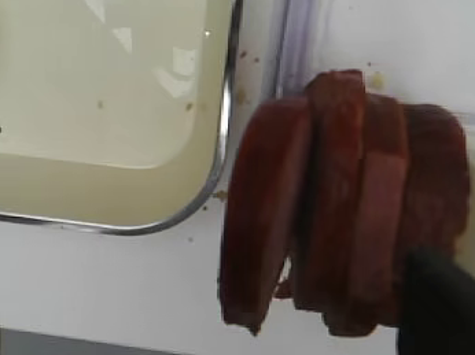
If the gripper moves 6cm in the direction it points, is it still short of the meat patties at 348,206, or not? Answer yes or no.
Answer:
no
Need to align with the meat patties at 348,206: what's my horizontal and vertical correction? Roughly is fine. Tell me briefly.
Answer:
That's 3cm to the right and 0cm up.
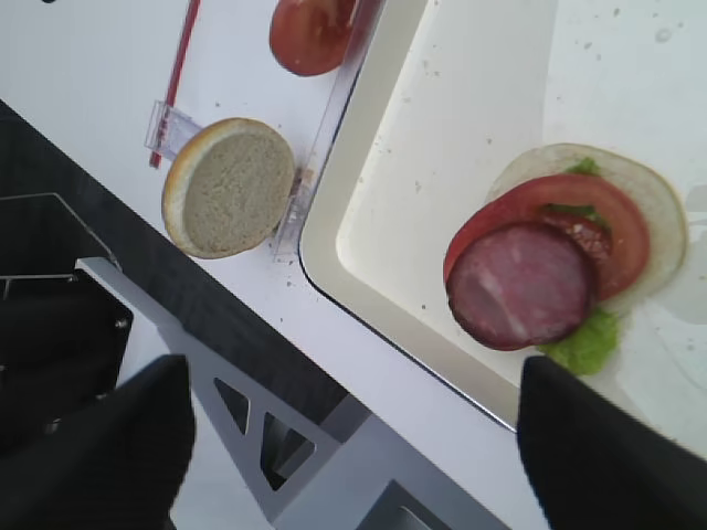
If the gripper moves 4cm in the direction it points, is it still short of the tomato slice at 602,226, or not? Answer yes or no.
Answer:
yes
Need to align with the tomato slice at 602,226: what's my horizontal and vertical correction? Roughly is fine. Tell me briefly.
Answer:
That's 10cm to the right and 0cm up.
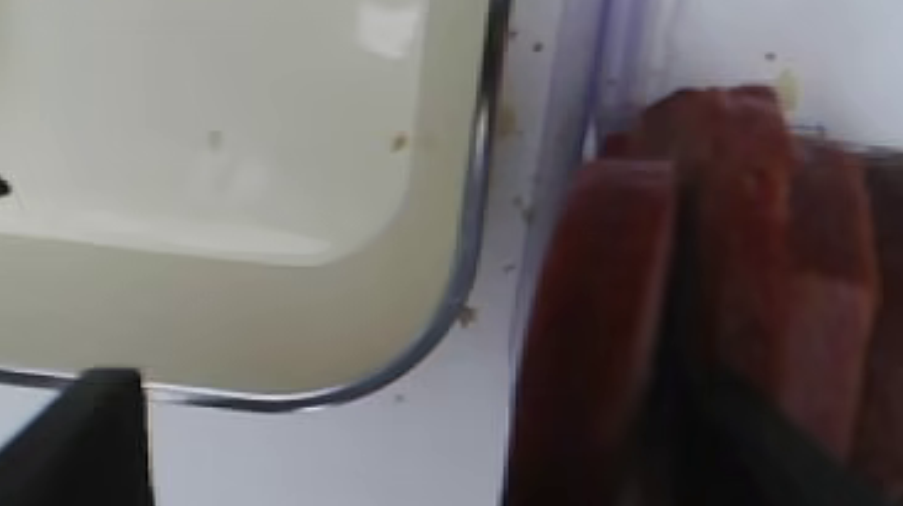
If the gripper moves 2.3cm in the direction it points, is it still short of the upright meat patties at 768,322, or not? Answer yes or no.
Answer:
no
Need to align with the upright meat patties at 768,322: what's my horizontal and vertical correction? Roughly is fine. Tell me briefly.
Answer:
That's 4cm to the right and 1cm up.
